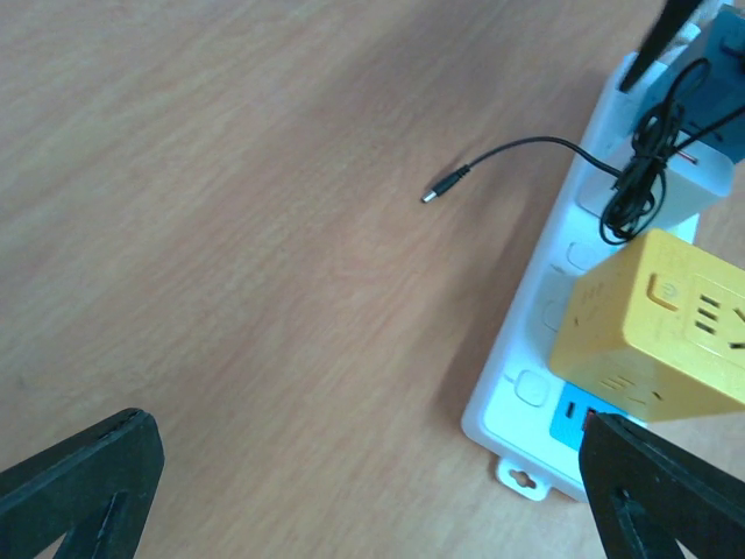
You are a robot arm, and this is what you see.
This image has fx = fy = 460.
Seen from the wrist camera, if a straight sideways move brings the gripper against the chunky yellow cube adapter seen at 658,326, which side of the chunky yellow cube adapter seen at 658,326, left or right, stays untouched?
Right
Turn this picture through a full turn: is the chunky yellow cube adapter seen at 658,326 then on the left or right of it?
Right
